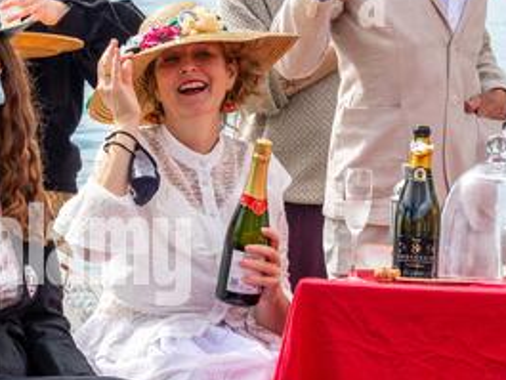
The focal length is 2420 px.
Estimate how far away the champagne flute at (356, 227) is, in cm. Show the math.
Opposite edges: (357, 167), (356, 269)
Actual size ≈ 21.9 cm
Size in pixels = √((357 − 356)² + (269 − 167)²) = 102 px
Depth = focal length × actual size ÷ size in pixels = 2420 × 21.9 ÷ 102 = 519.6 cm
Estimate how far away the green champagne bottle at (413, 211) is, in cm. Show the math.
Opposite edges: (419, 126), (416, 278)
Actual size ≈ 32.5 cm
Size in pixels = √((419 − 416)² + (278 − 126)²) = 152 px
Depth = focal length × actual size ÷ size in pixels = 2420 × 32.5 ÷ 152 = 517.4 cm
